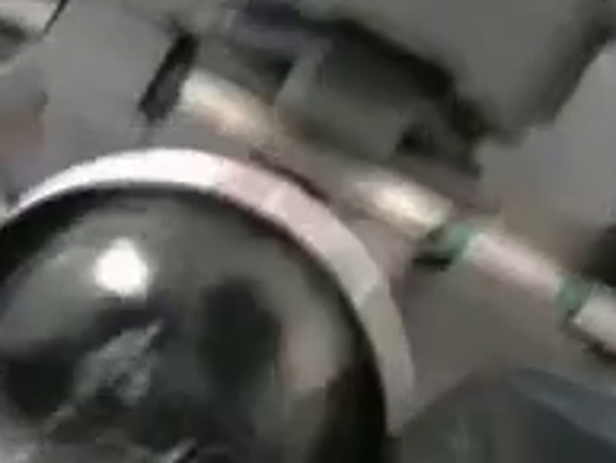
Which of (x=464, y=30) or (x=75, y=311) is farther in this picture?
(x=464, y=30)

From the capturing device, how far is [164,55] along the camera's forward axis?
0.188 metres

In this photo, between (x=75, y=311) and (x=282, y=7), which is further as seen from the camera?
(x=282, y=7)

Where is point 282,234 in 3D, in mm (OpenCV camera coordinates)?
(-3, 0, 117)

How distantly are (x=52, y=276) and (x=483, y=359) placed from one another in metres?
0.106

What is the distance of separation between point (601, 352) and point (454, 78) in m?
0.080

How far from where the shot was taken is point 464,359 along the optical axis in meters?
0.202

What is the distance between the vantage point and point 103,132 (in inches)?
7.41

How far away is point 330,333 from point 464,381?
0.091 metres

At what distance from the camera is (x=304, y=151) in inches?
7.63

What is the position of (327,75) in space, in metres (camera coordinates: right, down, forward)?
(0.002, -0.026, 0.177)

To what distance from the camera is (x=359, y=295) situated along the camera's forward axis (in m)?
0.117

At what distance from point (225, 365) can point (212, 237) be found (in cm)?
1.4

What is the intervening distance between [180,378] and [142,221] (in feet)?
0.060

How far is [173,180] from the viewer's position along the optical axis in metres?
0.117

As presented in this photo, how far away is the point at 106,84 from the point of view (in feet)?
0.609

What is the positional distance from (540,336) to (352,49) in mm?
65

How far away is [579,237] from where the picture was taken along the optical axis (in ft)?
0.696

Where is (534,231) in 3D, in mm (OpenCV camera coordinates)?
(40, 0, 209)

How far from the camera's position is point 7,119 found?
0.379 meters
